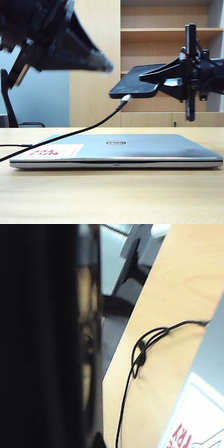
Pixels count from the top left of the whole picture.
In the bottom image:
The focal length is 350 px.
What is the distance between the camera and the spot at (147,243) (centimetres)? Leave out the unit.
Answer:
308
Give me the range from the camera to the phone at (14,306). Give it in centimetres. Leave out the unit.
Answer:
5
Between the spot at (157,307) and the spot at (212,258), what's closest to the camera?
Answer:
spot at (212,258)
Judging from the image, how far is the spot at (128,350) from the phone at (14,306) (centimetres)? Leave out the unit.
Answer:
59
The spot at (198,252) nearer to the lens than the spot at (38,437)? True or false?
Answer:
false
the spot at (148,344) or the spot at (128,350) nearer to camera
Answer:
spot at (148,344)
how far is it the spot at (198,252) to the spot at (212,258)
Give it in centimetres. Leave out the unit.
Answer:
6
